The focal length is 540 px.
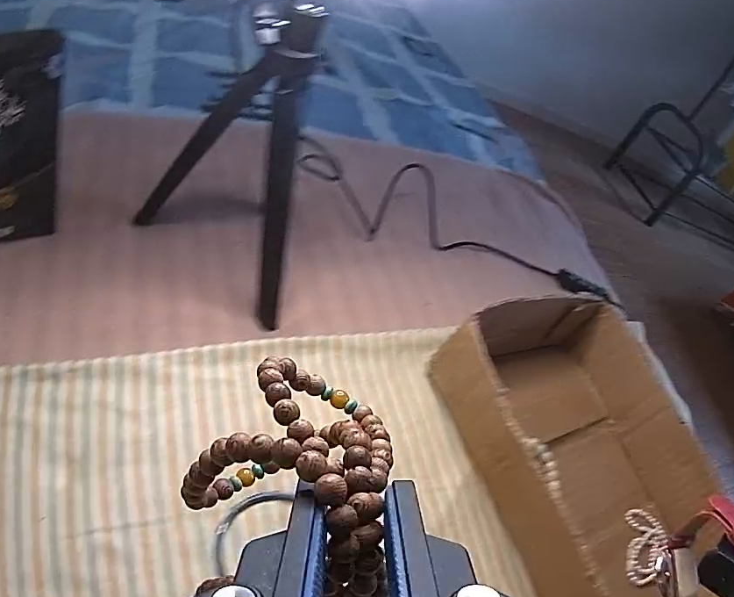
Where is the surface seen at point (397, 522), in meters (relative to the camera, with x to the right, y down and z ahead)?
(0.006, 0.044, 0.099)

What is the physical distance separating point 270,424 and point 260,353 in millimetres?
49

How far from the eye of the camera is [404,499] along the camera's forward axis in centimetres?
10.7

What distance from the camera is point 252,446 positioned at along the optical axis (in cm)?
11.6

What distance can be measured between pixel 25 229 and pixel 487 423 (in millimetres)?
328

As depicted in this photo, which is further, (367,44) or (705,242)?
(705,242)

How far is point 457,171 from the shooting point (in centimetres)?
60.3

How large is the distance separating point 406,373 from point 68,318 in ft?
0.74

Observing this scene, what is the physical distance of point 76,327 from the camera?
0.966 feet

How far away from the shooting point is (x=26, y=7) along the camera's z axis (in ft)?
1.84

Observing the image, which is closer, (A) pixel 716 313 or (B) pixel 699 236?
(A) pixel 716 313

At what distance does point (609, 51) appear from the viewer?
1.76 meters

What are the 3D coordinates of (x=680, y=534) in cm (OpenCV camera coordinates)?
(16.1, 11.4, 22.1)

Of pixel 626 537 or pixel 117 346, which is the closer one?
pixel 117 346

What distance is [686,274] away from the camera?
1.62 metres

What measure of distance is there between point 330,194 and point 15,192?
272 millimetres

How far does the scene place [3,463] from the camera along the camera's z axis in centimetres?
22.1

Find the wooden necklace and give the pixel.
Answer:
[345,507]
